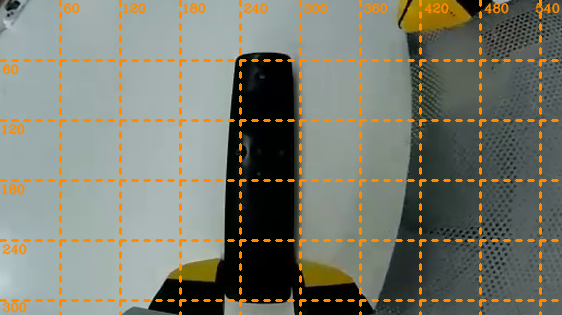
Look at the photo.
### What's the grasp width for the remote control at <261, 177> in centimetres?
Side to side, the width of the remote control at <261, 177> is about 3.4 cm.

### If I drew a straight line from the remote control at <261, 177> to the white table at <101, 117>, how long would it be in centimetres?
Measured point to point, the remote control at <261, 177> and the white table at <101, 117> are 14.2 cm apart.

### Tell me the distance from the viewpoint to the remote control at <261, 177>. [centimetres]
The picture puts the remote control at <261, 177> at a depth of 11.2 cm.

